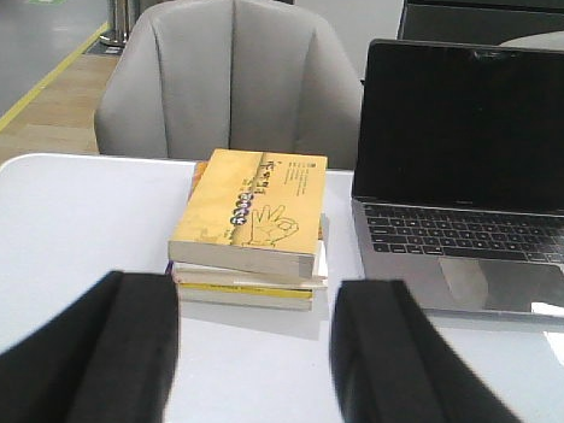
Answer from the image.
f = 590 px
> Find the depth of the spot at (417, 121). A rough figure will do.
74 centimetres
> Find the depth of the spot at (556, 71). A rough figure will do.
73 centimetres
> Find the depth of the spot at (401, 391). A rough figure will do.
8 centimetres
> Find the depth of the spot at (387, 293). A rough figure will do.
11 centimetres
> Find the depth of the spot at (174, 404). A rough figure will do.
49 centimetres
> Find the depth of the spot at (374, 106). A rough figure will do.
74 centimetres
